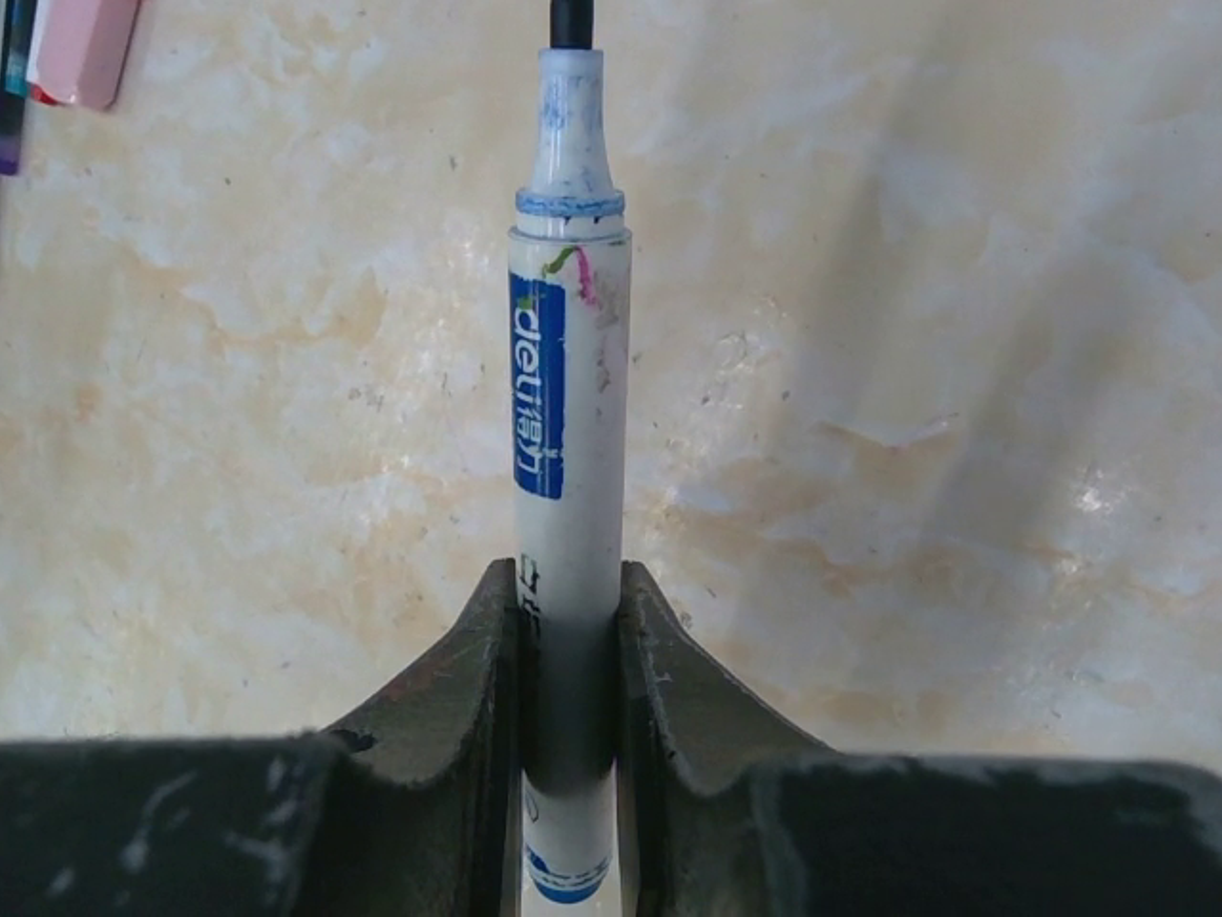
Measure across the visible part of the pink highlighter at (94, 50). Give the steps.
True span: about 2.4 cm
Endpoints: (43, 41), (124, 56)
Span in pixels = sqrt((124 - 43)^2 + (56 - 41)^2) = 82 px
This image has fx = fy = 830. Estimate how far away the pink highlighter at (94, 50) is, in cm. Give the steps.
Distance = focal length * true span / span in pixels = 830 * 2.4 / 82 = 24.3 cm
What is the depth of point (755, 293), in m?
0.183
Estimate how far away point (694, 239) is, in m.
0.187
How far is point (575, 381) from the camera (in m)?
0.096
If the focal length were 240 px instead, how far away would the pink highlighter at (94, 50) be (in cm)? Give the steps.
Distance = focal length * true span / span in pixels = 240 * 2.4 / 82 = 7.0 cm
